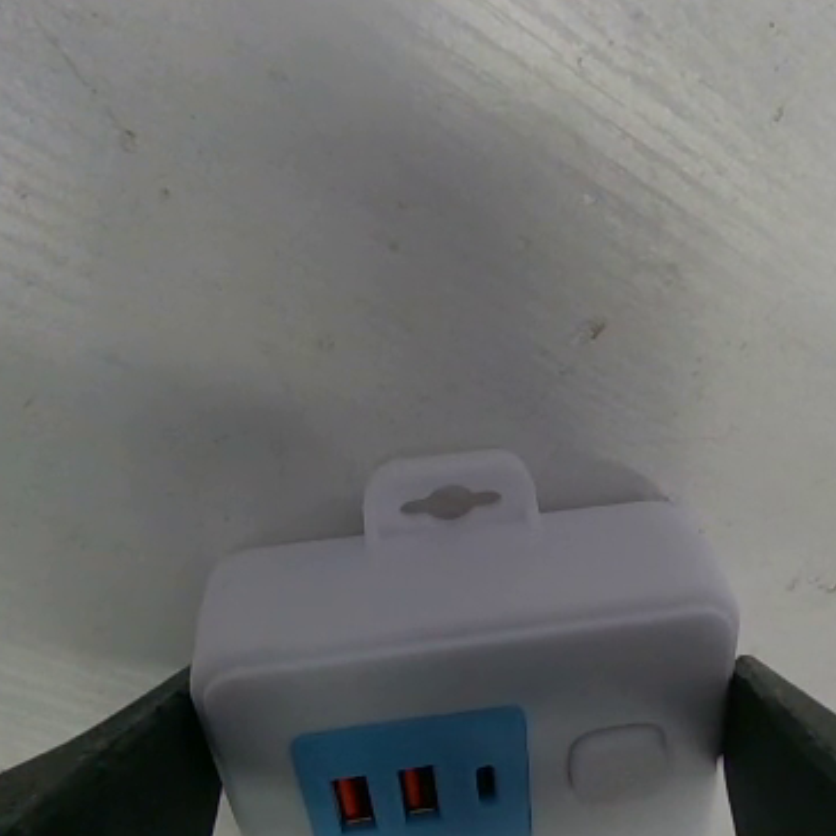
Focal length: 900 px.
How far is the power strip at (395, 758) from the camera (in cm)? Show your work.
Real size ≈ 7.4 cm
Opposite edges: (218, 758), (715, 758)
Size in the image = 715 - 218 = 497 px
Depth = focal length × real size / size in the image = 900 × 7.4 / 497 = 13.4 cm
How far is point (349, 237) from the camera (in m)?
0.119
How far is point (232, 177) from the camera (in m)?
0.113
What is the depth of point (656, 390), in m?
0.141
